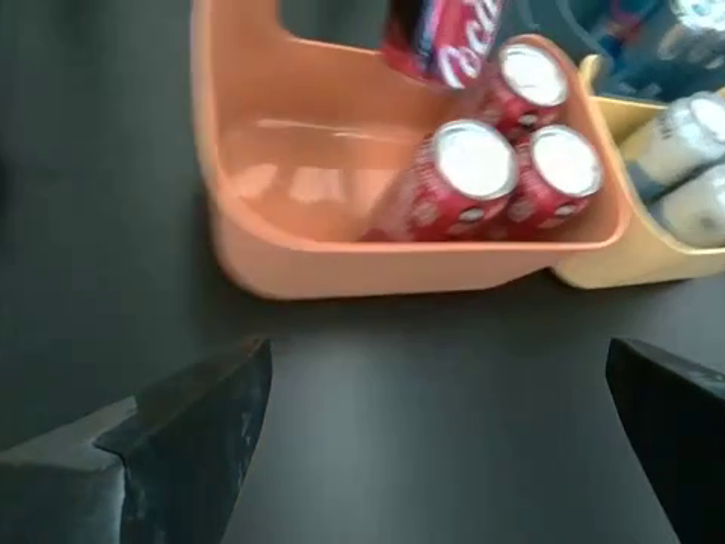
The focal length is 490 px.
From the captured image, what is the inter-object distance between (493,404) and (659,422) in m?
0.294

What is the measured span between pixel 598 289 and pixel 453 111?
22.3 cm

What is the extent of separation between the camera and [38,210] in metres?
0.310

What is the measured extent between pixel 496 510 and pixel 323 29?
0.432m

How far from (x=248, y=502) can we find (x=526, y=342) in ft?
0.802

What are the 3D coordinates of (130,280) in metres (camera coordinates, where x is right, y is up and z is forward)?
(-0.143, -0.005, 0.312)

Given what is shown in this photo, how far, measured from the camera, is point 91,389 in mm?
281

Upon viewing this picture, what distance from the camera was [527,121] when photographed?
33.4 cm

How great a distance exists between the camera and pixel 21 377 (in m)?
0.273

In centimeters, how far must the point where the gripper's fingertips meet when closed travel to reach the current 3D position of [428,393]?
25.3

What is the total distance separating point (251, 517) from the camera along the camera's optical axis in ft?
0.927

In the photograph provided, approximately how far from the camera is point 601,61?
0.396 meters

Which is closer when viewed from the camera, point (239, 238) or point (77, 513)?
point (77, 513)

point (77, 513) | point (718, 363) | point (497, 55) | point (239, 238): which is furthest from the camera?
point (718, 363)

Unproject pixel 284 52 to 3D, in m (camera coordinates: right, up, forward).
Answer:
(-0.054, 0.153, 0.344)

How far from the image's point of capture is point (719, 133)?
401mm

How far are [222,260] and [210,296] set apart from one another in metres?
0.025

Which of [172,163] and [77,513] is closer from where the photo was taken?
[77,513]

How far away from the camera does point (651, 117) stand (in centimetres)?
47.3

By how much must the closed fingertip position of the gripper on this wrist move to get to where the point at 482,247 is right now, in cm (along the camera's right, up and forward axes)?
(4.9, 3.3, 15.8)

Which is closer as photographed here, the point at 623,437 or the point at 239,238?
the point at 239,238

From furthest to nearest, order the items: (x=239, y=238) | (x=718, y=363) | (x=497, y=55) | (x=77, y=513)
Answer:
(x=718, y=363)
(x=497, y=55)
(x=239, y=238)
(x=77, y=513)

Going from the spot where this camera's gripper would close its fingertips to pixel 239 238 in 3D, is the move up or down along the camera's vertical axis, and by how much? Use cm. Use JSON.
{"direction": "up", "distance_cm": 3.6}

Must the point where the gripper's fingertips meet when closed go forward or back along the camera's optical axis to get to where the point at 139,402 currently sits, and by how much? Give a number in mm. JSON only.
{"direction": "back", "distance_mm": 34}

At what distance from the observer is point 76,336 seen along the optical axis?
11.40 inches

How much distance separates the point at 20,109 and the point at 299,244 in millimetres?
237

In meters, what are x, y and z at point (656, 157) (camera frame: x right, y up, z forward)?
(0.268, 0.104, 0.427)
